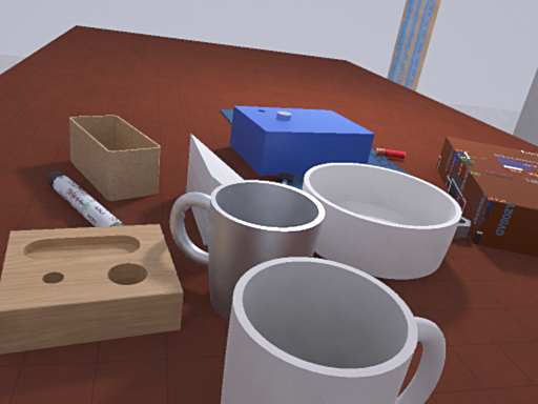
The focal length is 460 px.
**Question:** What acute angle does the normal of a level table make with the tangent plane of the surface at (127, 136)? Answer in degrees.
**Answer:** 0

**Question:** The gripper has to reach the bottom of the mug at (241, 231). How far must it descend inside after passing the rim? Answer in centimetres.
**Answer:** 6.8

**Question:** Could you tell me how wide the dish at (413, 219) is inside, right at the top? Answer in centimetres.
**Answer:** 13.4

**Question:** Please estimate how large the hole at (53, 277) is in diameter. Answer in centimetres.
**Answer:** 1.2

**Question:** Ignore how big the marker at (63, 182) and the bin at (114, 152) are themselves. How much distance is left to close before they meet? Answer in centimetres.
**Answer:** 2.0

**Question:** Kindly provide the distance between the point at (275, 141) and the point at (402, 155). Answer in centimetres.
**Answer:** 24.8

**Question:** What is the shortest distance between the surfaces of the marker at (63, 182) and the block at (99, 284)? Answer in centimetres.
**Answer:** 0.6

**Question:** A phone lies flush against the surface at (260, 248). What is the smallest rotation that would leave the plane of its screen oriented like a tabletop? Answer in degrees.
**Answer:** 87

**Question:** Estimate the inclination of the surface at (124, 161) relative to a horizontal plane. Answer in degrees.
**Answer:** 90

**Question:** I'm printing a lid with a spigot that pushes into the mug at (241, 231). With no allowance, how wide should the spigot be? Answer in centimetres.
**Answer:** 6.8

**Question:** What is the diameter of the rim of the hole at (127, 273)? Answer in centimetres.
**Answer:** 2.4

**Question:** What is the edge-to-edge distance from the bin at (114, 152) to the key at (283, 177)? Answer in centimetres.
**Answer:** 13.4

